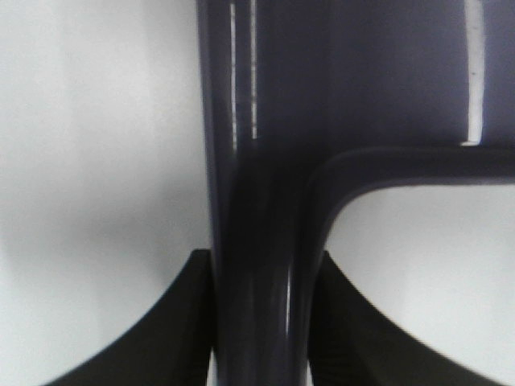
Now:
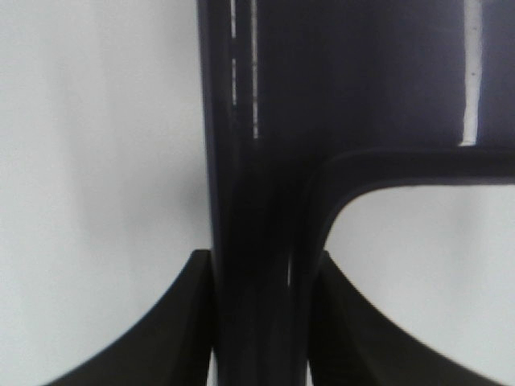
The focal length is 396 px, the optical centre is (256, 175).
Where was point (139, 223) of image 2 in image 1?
[84, 217]
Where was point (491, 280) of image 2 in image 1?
out of view
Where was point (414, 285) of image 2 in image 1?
[444, 295]
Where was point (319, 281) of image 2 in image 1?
on the gripper
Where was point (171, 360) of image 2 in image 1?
on the gripper
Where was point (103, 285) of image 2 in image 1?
[39, 296]
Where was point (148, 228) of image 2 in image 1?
[97, 224]
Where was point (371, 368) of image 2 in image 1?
on the gripper
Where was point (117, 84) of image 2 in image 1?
[41, 15]
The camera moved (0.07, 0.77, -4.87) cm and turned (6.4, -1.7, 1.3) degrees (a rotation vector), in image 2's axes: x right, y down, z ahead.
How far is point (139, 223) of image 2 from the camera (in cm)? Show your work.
Match in image 1: (84, 217)
Lens distortion: small
Corrected for the turn = (84, 217) rotated by (-6.4, 1.7, -1.3) degrees = (96, 265)
Disparity in x = 96 - 139 = -43 px
Pixels from centre = 96 - 256 = -160 px
Depth = (focal length * move right - pixels from centre * move ahead) / disparity = (396 * 0.07 - (-160) * (-4.87)) / (-43) = (27.72 - 779.2) / (-43) = -751.48 / (-43) = 17.5 cm
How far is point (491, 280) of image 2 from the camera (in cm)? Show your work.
Match in image 1: out of view, so can't triangulate
Depth: about 19.6 cm
